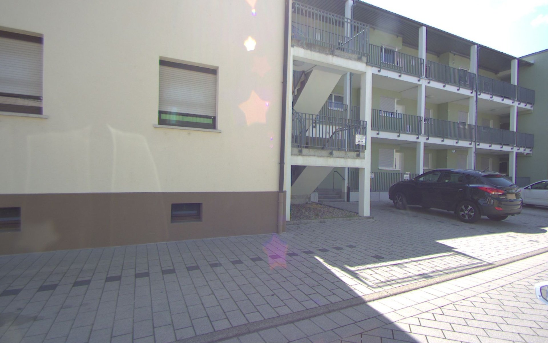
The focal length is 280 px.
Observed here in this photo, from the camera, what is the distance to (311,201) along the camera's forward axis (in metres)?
11.2

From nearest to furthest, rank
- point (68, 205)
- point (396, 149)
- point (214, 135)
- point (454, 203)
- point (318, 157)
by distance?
point (68, 205) < point (214, 135) < point (318, 157) < point (454, 203) < point (396, 149)

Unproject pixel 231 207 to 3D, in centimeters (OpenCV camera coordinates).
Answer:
(-101, 74, 628)

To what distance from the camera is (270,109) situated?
6649mm

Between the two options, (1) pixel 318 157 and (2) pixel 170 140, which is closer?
(2) pixel 170 140

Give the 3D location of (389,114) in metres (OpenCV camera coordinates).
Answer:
(6.70, -3.35, 16.63)

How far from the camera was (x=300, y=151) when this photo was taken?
8.04m

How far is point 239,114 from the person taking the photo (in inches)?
248

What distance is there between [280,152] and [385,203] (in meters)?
7.05

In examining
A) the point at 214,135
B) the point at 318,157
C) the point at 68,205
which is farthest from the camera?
the point at 318,157

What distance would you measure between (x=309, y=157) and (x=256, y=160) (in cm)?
219

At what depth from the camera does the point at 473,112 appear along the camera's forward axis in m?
17.6

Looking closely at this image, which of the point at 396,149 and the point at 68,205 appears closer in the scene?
the point at 68,205

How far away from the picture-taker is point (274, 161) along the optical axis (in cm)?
678

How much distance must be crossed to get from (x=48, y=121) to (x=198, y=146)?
2549mm

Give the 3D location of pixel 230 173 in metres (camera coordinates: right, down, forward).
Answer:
(-1.03, -0.01, 6.28)

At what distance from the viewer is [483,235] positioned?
22.4 ft

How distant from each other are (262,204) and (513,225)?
7547mm

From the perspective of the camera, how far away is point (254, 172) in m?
6.54

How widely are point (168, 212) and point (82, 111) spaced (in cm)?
237

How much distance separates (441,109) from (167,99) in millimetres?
19288

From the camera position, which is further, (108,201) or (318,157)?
(318,157)

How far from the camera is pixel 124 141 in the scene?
5343 mm
